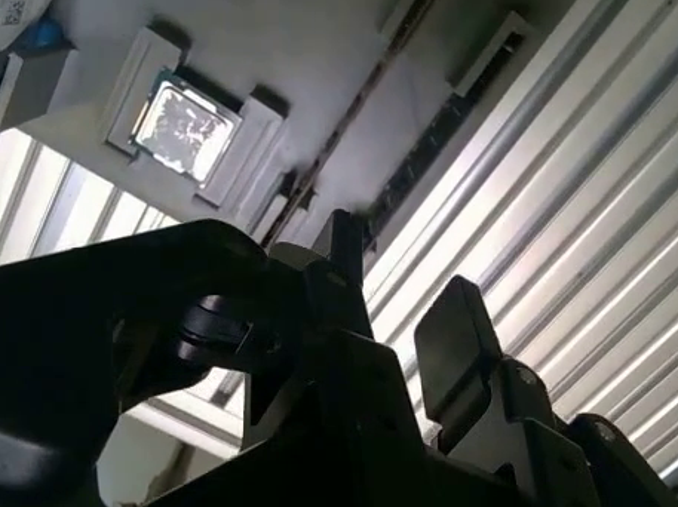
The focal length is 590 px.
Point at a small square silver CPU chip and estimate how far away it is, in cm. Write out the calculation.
Position in the image: (184, 128)
Edge pixels: (145, 105), (222, 153)
Size in pixels = √((222 - 145)² + (153 - 105)²) = 91 px
True size ≈ 3.6 cm
Distance from the camera = focal length × true size / size in pixels = 590 × 3.6 / 91 = 23.3 cm
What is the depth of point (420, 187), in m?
0.27
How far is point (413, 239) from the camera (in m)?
0.29
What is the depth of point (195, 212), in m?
0.27
